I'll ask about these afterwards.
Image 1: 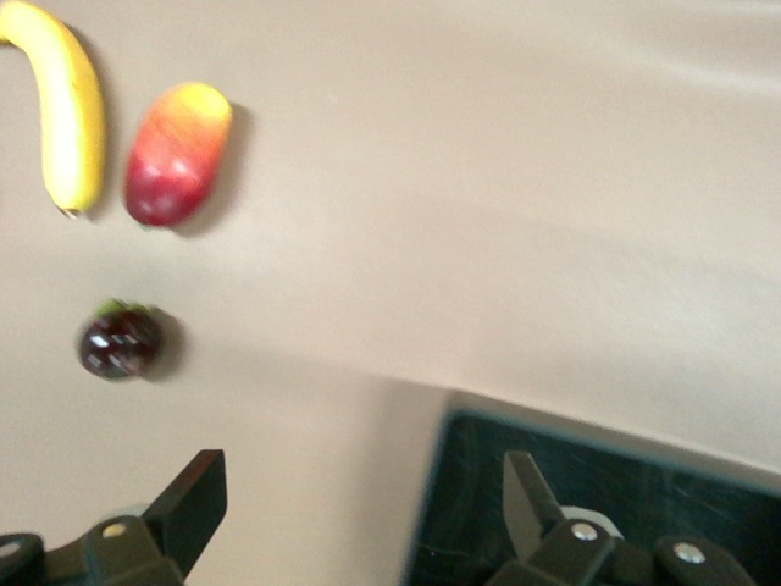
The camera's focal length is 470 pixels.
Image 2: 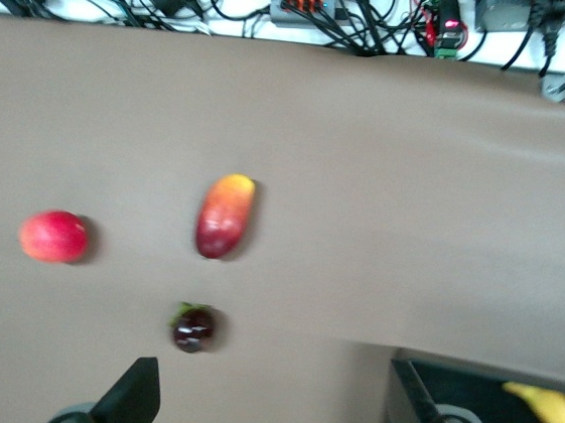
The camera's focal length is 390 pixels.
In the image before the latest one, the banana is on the left.
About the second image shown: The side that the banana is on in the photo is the right.
